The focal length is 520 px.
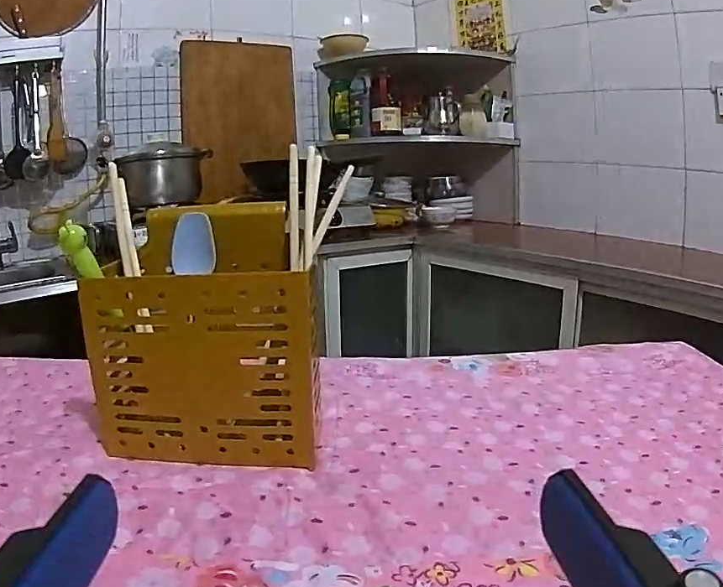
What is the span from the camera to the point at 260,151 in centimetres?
175.5

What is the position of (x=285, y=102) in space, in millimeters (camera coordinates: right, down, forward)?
(-266, -698, 1782)

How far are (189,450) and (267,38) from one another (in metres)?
1.762

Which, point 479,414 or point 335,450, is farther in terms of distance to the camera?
point 479,414

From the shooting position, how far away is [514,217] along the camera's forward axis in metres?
1.871

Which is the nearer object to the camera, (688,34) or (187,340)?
(187,340)

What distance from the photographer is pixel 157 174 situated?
1.212 m

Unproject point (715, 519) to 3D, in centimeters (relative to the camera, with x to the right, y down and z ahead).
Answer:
(21.6, 13.0, 23.5)

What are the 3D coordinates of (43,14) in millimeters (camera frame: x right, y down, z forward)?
(-967, -896, 1217)

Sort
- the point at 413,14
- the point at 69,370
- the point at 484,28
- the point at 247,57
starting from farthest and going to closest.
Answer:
the point at 413,14 → the point at 484,28 → the point at 247,57 → the point at 69,370

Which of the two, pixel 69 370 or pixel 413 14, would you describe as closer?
pixel 69 370

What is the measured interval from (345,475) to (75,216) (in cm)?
144.2

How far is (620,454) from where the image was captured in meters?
0.323

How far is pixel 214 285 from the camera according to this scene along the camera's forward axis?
11.69 inches

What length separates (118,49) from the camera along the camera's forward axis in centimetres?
141.0

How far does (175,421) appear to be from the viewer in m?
0.317

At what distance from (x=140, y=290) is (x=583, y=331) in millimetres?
1035

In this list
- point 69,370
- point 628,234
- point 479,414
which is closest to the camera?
point 479,414

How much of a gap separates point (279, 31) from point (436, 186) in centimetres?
84.1

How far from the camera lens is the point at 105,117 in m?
1.420

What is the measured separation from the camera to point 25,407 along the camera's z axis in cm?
37.9

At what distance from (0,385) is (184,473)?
0.276m

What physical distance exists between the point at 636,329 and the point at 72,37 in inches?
69.25
